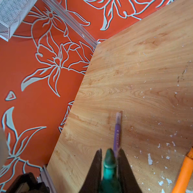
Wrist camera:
**Question:** From the jaws, how far left or right is the purple pen at (117, 133)?
[A] right: 0.9 inches
[B] left: 0.9 inches
**Answer:** [A] right: 0.9 inches

**Question:** By how much should the gripper move forward to bring its tips level with the purple pen at (117, 133)?
[A] 4.0 inches
[B] 6.3 inches
**Answer:** [B] 6.3 inches

